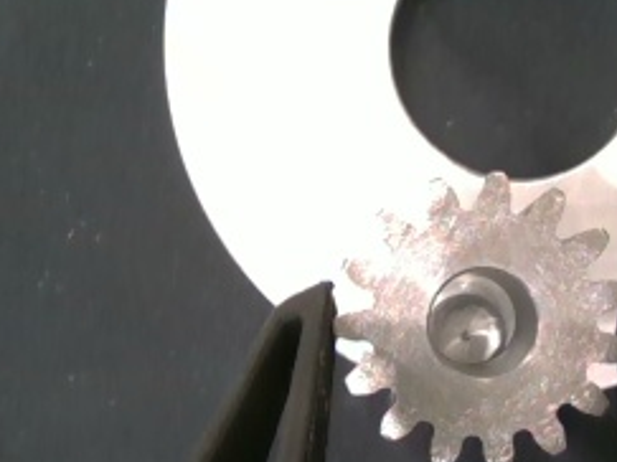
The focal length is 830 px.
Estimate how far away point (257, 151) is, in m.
0.16
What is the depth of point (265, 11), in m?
0.16
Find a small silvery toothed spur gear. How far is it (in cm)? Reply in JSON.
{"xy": [483, 331], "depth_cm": 12.1}
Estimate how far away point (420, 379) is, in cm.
11.6
